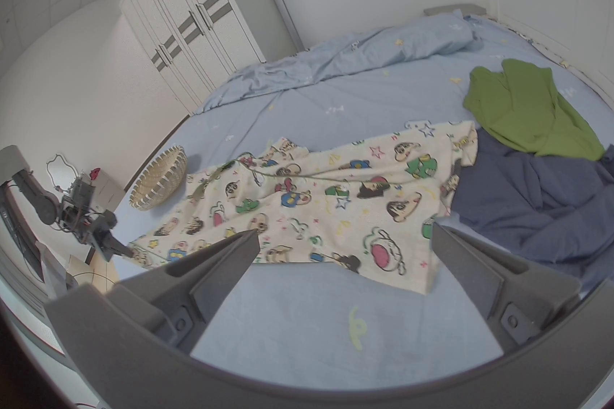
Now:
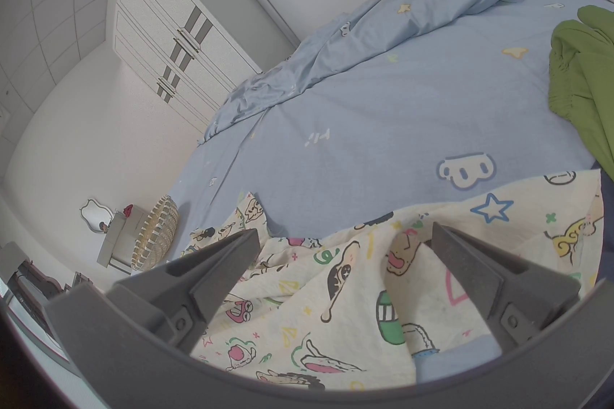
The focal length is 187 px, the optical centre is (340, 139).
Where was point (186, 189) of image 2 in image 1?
[190, 146]
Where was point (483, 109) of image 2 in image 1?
[430, 103]
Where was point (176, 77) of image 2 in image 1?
[178, 48]
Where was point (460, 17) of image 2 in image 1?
[433, 55]
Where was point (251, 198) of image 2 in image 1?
[284, 140]
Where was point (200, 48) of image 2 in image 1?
[212, 26]
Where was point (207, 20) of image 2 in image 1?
[228, 4]
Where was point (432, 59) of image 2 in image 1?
[410, 77]
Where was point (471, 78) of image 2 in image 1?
[428, 89]
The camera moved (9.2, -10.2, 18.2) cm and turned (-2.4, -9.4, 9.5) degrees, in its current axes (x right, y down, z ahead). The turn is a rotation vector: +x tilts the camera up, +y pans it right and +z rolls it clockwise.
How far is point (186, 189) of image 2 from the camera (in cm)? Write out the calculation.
In image 1: (190, 146)
Lens distortion: too large to triangulate
Depth by eye ~ 63.8 cm
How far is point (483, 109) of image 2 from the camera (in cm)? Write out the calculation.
In image 1: (430, 103)
Lens distortion: too large to triangulate
Depth by eye ~ 17.5 cm
